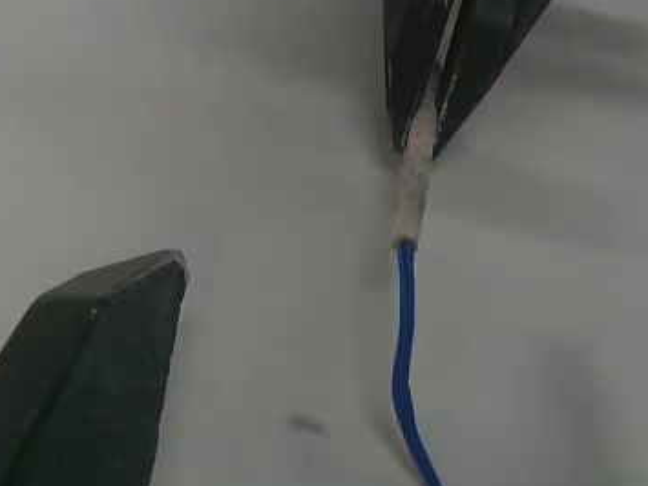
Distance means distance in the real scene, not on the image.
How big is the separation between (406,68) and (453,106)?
1.2 cm

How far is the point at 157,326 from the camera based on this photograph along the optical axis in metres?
0.092

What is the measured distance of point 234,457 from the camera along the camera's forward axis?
4.45 inches

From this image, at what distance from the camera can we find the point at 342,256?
0.429 feet

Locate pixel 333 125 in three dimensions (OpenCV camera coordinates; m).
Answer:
(0.002, -0.024, 0.148)

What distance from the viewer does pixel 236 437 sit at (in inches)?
4.52

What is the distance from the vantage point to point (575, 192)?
14.7 cm

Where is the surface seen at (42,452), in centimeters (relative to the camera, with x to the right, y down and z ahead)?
(-2.4, 1.8, 6.3)

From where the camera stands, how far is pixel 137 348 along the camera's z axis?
0.274ft

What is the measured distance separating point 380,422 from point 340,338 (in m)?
0.015

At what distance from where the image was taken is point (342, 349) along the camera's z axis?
12.3 cm

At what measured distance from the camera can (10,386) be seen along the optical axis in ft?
0.217

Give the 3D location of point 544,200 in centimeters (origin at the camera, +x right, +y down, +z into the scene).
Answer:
(4.5, -0.9, 14.5)

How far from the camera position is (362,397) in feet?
0.394

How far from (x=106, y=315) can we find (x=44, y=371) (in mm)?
10
